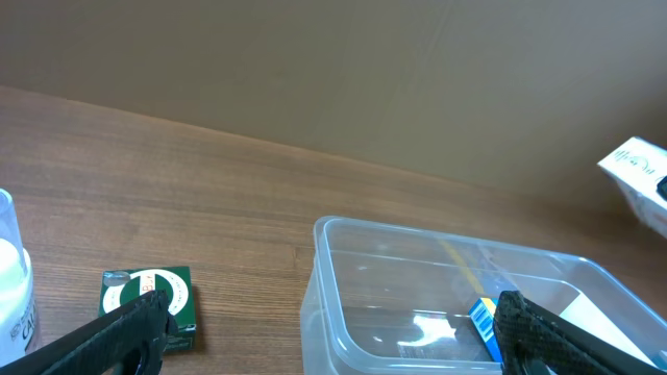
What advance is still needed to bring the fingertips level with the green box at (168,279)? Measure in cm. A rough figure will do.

14

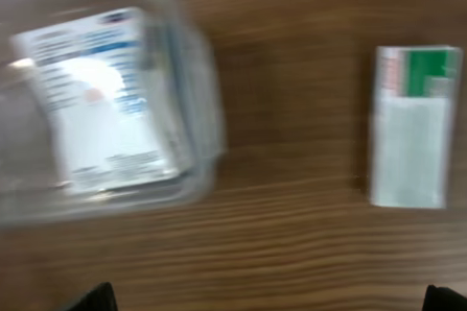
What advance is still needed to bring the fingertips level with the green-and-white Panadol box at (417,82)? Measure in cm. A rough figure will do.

18

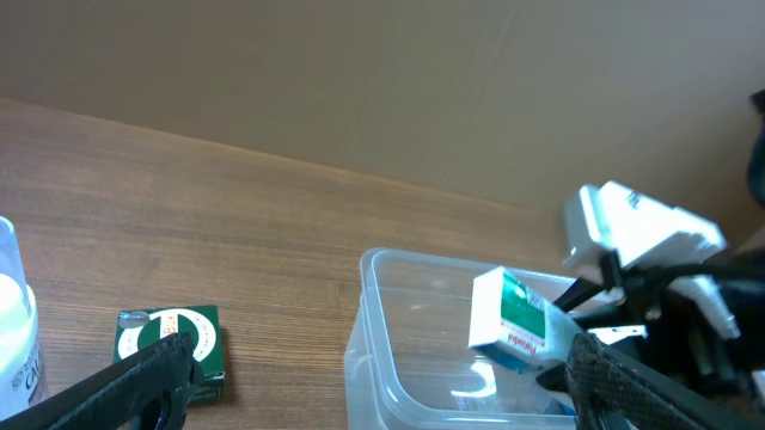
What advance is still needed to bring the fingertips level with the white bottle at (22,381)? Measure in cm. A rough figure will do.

4

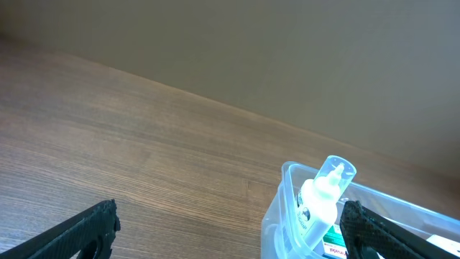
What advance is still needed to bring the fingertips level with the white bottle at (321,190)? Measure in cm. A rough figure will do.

11

